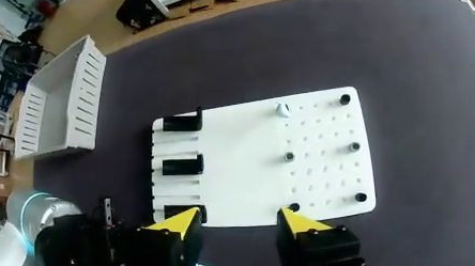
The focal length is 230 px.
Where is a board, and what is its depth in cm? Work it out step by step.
Location: (270, 159)
Edges: (251, 101), (267, 224)
Size in pixels = √((267 − 251)² + (224 − 101)²) = 124 px
True size ≈ 15.9 cm
Depth = focal length × true size / size in pixels = 230 × 15.9 / 124 = 29.5 cm
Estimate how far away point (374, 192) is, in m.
0.237
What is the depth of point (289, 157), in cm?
26.3
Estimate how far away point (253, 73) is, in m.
0.320
